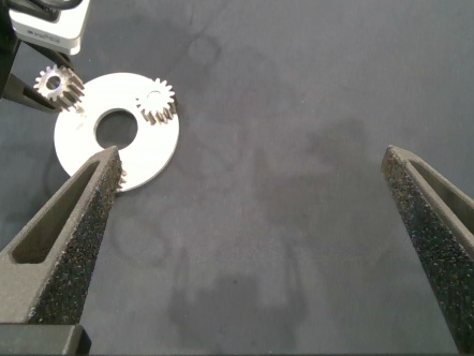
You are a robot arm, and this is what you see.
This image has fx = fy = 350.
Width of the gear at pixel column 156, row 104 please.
around 4.2 cm

